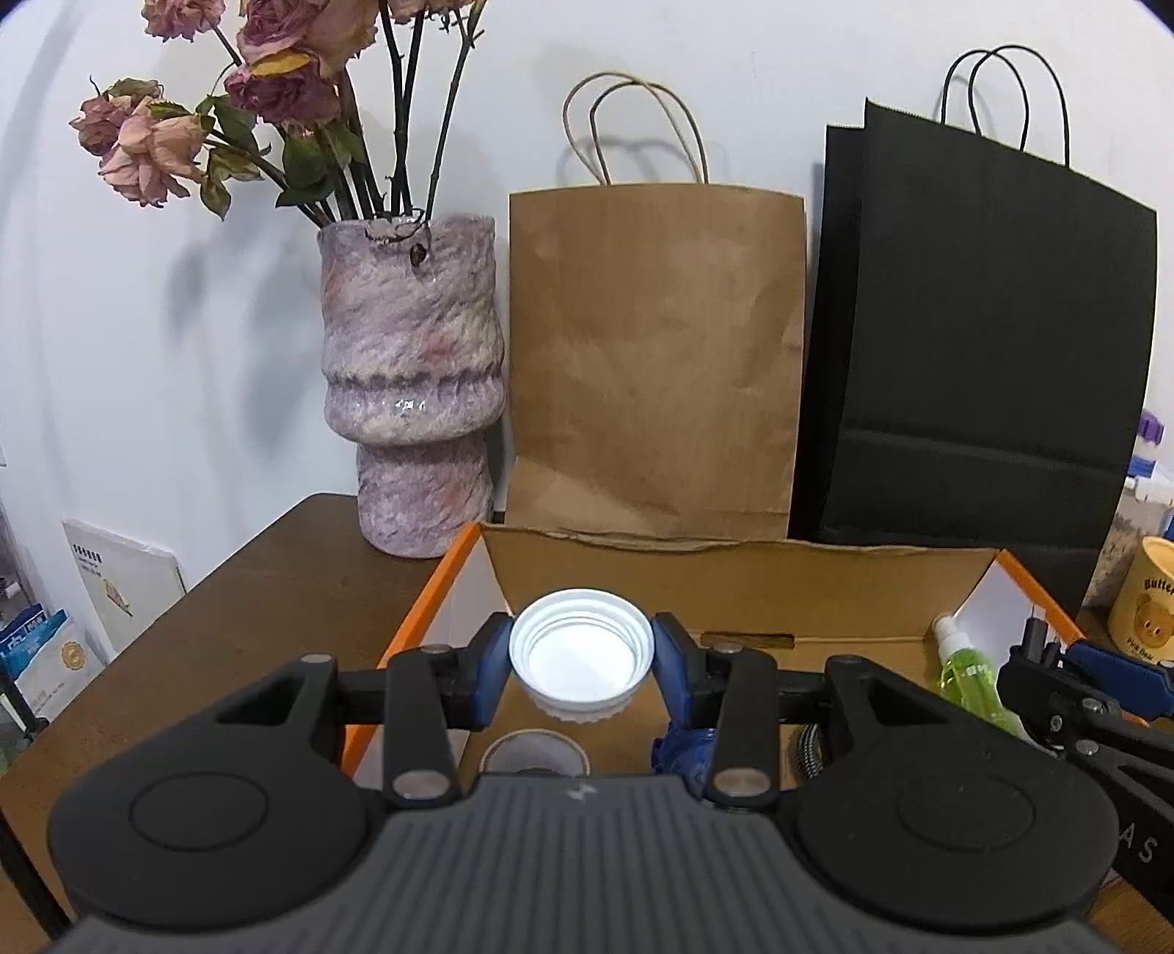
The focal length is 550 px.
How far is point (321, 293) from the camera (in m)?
0.32
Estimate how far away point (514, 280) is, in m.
0.37
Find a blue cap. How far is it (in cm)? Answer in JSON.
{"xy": [679, 753], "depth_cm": 21.4}
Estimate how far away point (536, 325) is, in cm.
37.1
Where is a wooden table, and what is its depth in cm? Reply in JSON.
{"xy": [221, 624], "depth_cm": 30.2}
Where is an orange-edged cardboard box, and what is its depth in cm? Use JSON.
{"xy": [434, 595], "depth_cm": 23.3}
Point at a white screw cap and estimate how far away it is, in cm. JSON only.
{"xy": [582, 661], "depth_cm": 12.8}
